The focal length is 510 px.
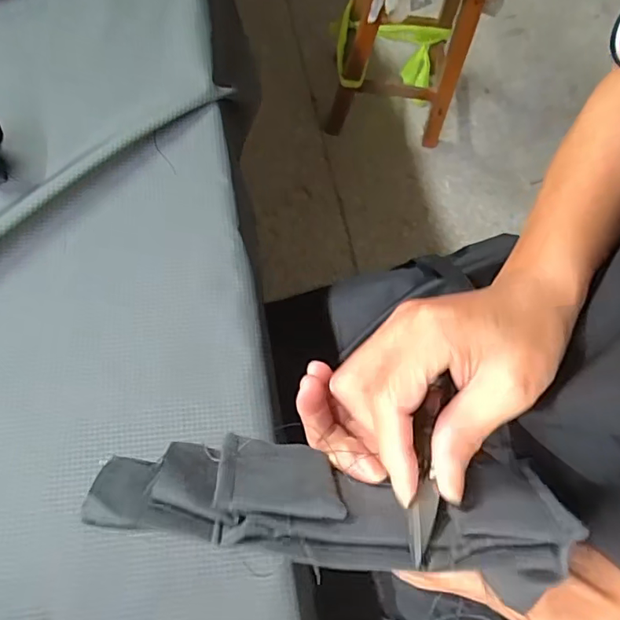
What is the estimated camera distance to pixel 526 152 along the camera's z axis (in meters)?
1.38

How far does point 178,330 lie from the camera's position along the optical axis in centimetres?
35.4

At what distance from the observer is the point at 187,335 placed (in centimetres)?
35.5

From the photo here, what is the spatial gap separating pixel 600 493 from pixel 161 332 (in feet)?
0.88

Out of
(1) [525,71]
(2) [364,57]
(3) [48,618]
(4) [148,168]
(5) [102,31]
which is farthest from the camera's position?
(1) [525,71]

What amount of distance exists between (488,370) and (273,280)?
109.3cm

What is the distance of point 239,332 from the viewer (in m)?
0.36

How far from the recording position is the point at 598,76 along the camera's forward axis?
149.8cm

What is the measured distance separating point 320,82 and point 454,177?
0.51 meters

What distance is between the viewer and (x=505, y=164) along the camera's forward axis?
136.4 centimetres

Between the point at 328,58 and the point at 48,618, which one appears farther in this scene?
the point at 328,58

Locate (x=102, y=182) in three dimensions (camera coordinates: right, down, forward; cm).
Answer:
(-15.7, -9.7, 37.1)

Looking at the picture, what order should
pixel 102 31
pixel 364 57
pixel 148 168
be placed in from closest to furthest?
pixel 148 168, pixel 102 31, pixel 364 57

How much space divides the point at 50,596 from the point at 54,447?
0.267 ft

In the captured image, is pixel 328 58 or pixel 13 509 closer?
pixel 13 509

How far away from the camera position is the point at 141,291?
353 mm

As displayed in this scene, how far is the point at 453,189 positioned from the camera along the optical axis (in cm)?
131.2

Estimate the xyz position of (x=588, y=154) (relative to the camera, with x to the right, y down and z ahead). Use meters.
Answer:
(0.165, -0.093, 0.300)

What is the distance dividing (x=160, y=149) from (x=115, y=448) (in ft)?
0.74

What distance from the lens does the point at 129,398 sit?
347 millimetres

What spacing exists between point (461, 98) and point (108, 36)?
1206mm

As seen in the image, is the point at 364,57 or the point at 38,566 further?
the point at 364,57

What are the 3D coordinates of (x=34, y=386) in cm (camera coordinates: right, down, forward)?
(-18.2, 4.9, 33.7)
